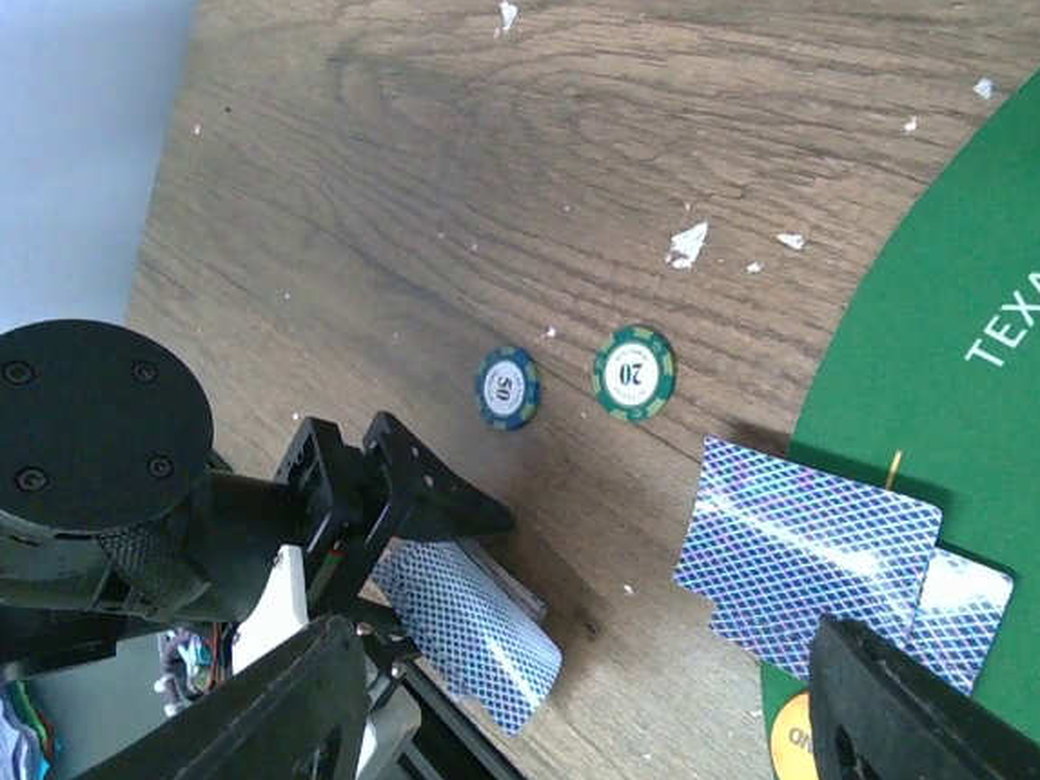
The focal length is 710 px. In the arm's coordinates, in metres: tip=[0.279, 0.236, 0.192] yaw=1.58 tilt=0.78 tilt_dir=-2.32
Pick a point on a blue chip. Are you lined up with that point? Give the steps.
Blue chip: at (505, 378)
Spot straight below the gripper: (885, 539)
Error right in the picture ≈ -0.172 m
Error up in the picture ≈ 0.065 m
Picture right, in the arm's axes = (cos(yaw), sin(yaw)) = (cos(1.58), sin(1.58)) = (-0.009, 1.000)
Picture up, in the arm's axes = (-sin(yaw), cos(yaw)) = (-1.000, -0.009)
Move = error right * picture right + error up * picture up = -0.172 * (-0.009, 1.000) + 0.065 * (-1.000, -0.009) = (-0.063, -0.173) m
New position = tip + move = (0.279, 0.236) + (-0.063, -0.173) = (0.216, 0.063) m
Distance to move = sqrt((-0.063)^2 + (-0.173)^2) = 0.184 m
Lined up (within 0.02 m)? 0.184 >= 0.02, so no
